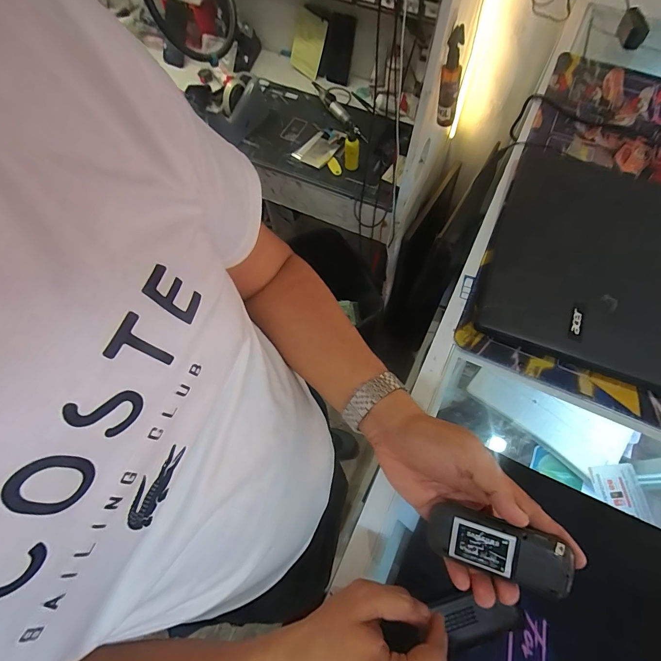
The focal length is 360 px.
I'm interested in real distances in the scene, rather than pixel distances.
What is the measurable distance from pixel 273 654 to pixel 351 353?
25.0cm

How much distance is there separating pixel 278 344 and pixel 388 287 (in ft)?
2.804

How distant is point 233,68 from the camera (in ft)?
3.843

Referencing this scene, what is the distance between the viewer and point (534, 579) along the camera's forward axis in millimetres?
261

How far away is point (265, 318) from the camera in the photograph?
39.2 cm

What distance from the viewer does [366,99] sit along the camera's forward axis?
44.26 inches

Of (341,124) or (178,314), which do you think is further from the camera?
(341,124)

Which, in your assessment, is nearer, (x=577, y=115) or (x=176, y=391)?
(x=176, y=391)

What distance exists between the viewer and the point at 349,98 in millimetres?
1129

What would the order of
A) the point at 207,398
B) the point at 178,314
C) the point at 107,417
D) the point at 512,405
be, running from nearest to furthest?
the point at 107,417 < the point at 178,314 < the point at 207,398 < the point at 512,405

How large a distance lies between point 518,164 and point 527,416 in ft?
1.357

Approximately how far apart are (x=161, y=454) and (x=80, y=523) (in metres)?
0.050

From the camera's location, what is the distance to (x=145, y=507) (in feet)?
0.773

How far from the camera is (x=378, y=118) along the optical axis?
3.525 ft

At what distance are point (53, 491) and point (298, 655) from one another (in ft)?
0.731

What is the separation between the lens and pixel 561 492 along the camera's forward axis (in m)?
0.389

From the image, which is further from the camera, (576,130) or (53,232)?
(576,130)

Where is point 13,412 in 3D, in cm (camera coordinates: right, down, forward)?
(-13.4, 3.6, 16.3)

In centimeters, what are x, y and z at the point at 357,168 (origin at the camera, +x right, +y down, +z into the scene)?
(7.7, -43.5, 100.1)

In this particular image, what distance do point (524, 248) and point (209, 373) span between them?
46.7 centimetres

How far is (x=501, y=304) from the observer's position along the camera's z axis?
0.465 meters

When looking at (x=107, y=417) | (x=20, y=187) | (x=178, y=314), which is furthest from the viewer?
(x=178, y=314)

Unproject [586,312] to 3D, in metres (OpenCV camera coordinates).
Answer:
(0.333, -0.022, 0.454)
